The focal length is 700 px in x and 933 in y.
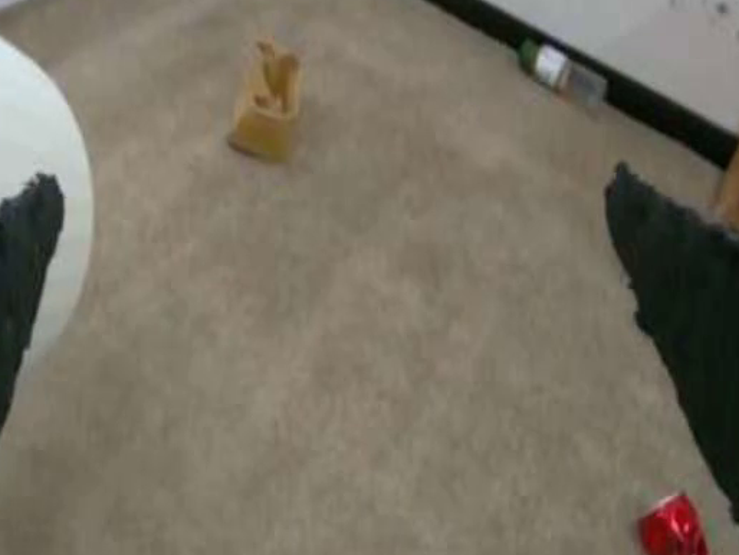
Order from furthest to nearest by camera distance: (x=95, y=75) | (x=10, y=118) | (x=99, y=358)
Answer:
1. (x=95, y=75)
2. (x=99, y=358)
3. (x=10, y=118)

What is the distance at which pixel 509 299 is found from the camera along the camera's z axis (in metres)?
0.988

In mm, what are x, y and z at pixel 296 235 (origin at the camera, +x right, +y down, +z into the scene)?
(-103, -44, 965)

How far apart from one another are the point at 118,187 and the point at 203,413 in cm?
31.9

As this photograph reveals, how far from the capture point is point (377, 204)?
105.0cm

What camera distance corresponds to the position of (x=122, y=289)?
82.2 centimetres

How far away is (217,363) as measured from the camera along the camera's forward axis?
31.29 inches

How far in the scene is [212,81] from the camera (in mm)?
1146

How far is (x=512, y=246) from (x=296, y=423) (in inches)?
17.20

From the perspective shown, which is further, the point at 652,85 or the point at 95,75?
the point at 652,85

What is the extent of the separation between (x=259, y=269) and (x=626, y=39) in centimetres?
85.3

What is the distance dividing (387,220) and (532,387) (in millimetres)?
272

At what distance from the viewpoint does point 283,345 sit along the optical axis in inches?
32.91

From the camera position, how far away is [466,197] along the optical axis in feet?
3.658

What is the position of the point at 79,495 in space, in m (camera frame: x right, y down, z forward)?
(-0.279, 0.158, 0.653)

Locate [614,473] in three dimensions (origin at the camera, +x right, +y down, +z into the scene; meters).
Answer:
(0.272, 0.165, 0.846)

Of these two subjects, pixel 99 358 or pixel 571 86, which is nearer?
pixel 99 358

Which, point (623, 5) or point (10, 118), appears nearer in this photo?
point (10, 118)

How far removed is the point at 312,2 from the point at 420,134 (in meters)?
0.391

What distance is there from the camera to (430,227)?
1047mm

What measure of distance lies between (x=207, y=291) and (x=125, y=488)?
9.36 inches

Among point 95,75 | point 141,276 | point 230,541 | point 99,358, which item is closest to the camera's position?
point 230,541

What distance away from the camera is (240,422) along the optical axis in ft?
2.476
